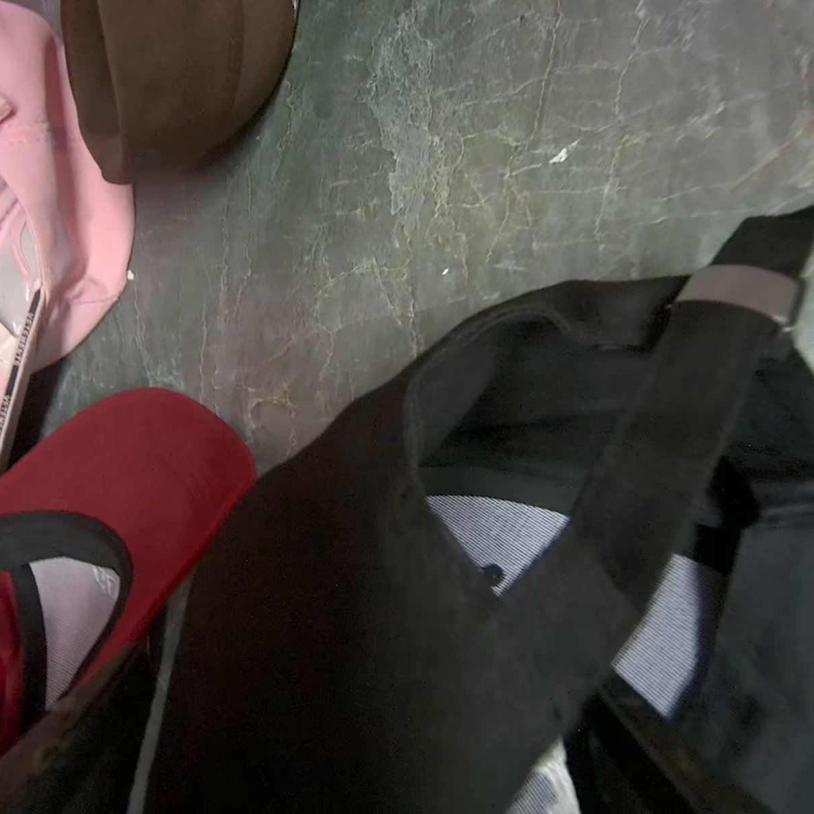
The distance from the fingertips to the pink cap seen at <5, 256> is 37.6 cm.
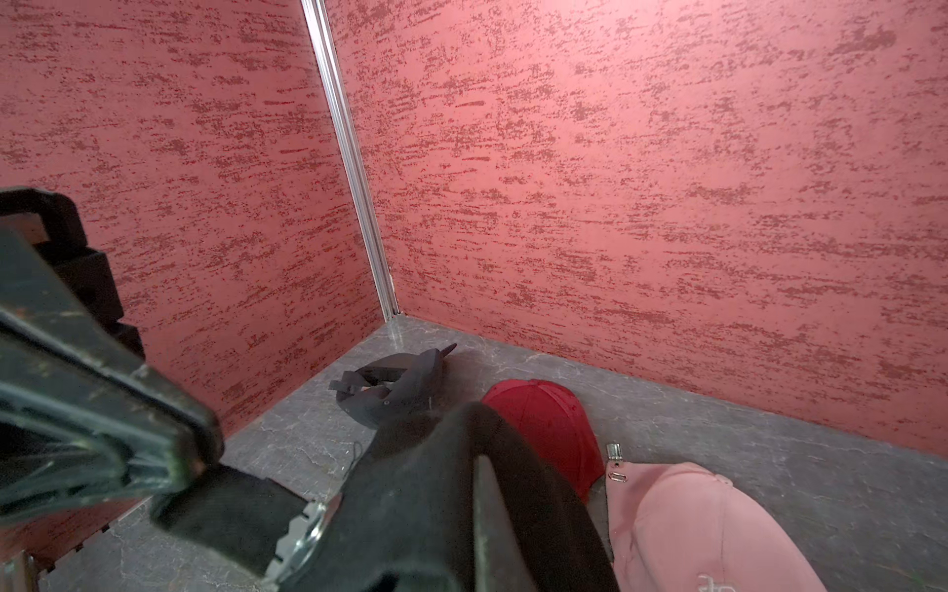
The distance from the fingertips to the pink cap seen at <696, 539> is 38.7 cm.
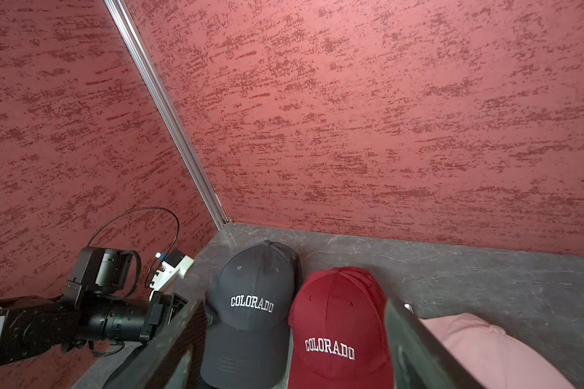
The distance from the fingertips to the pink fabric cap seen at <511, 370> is 35.7 cm.
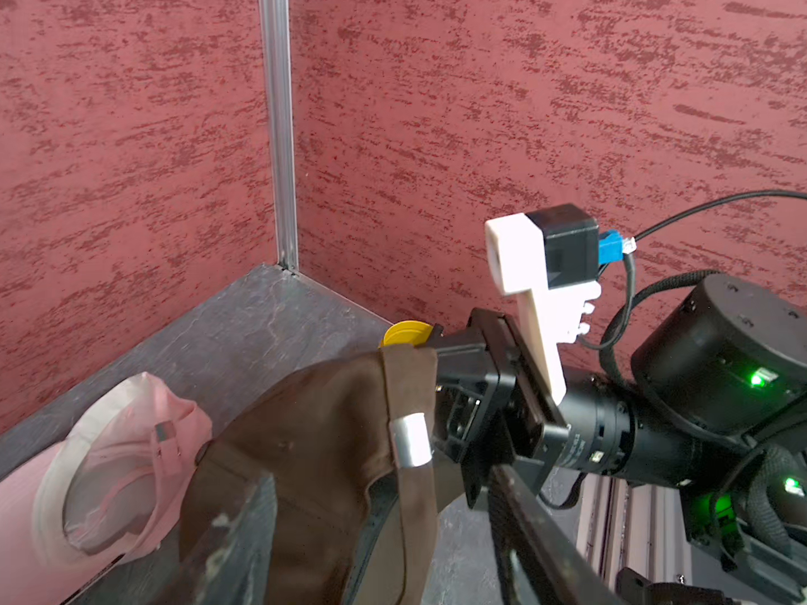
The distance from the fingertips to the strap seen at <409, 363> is 10.4 cm.
